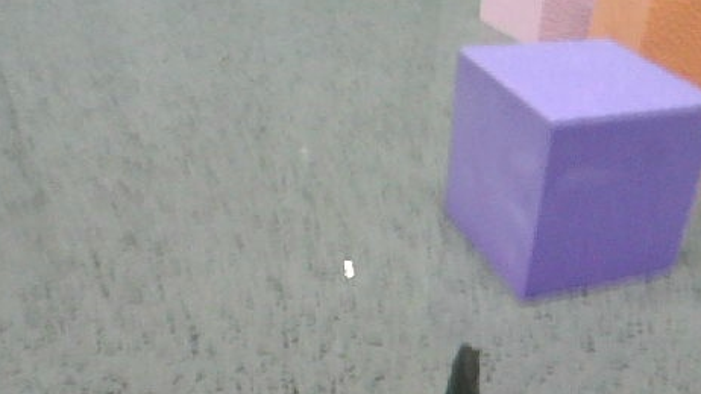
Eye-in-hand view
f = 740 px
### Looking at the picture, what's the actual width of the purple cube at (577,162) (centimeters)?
8.1 centimeters

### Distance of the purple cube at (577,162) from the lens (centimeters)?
20.9 centimeters

